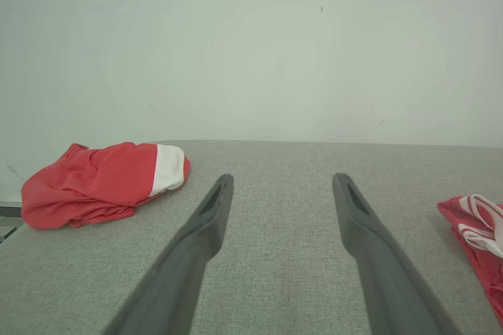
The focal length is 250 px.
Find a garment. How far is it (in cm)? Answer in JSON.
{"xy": [87, 190], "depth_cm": 27.6}
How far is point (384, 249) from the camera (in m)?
0.07
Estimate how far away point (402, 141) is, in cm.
66.7
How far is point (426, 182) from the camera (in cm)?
35.1
